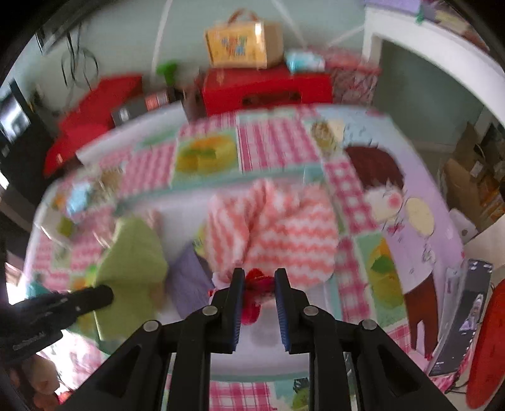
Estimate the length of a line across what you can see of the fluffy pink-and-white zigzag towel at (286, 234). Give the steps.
Real span ≈ 14.1 cm
Endpoints: (204, 234), (338, 234)
Span in the image = 338 − 204 = 134 px
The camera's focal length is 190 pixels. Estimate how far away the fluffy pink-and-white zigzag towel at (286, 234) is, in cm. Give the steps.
Distance from the camera = focal length × real span ÷ span in the image = 190 × 14.1 ÷ 134 = 20.0 cm
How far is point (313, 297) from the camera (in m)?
0.189
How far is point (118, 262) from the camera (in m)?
0.141
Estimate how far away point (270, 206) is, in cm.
19.6
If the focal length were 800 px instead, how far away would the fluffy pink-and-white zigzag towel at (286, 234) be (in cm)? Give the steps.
Distance from the camera = focal length × real span ÷ span in the image = 800 × 14.1 ÷ 134 = 84.2 cm
